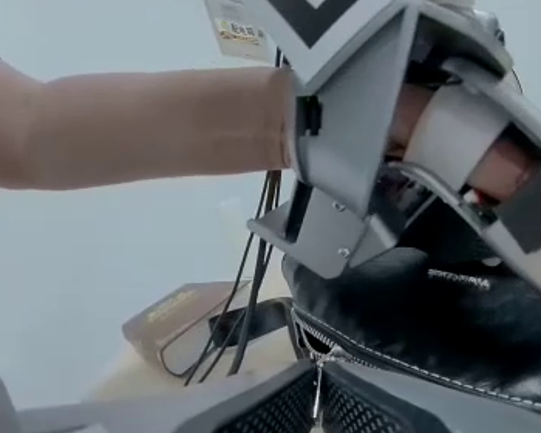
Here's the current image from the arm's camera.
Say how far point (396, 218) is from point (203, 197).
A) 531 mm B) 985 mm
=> B
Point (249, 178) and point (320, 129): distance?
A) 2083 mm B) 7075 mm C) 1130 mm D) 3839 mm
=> C
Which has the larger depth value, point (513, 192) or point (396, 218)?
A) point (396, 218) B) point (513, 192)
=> A
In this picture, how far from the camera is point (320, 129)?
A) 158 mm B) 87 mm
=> B
